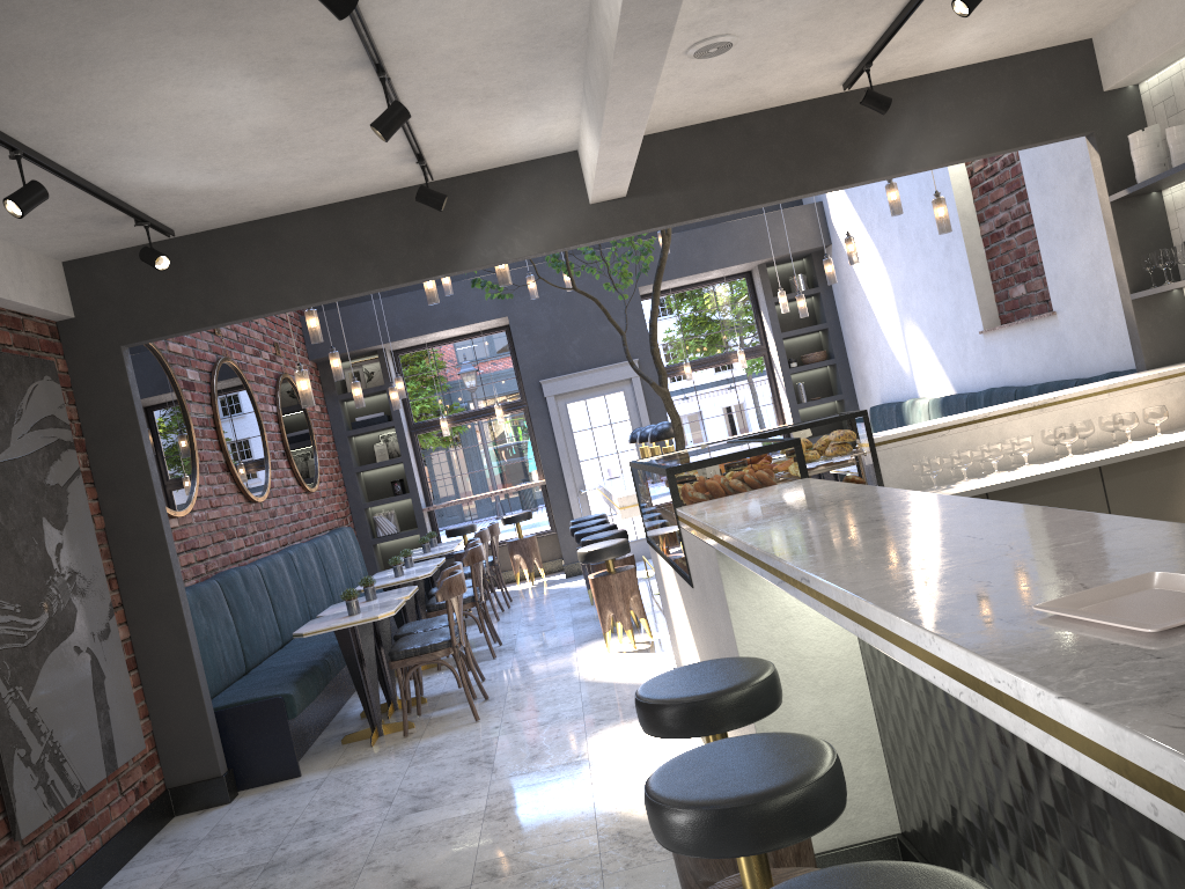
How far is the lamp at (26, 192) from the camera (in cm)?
376.9
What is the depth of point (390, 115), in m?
3.78
